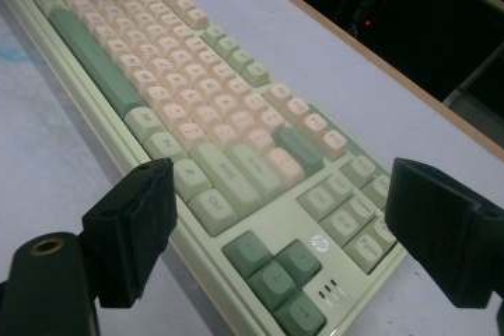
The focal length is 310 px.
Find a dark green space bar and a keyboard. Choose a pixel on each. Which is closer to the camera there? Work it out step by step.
Dark green space bar: at (121, 94), depth ≈ 18.9 cm
Keyboard: at (287, 248), depth ≈ 16.1 cm
Compare the depths: 16.1 < 18.9
Closer: keyboard
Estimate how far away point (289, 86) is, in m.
0.320
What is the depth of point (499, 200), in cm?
31.0
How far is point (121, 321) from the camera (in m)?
0.135
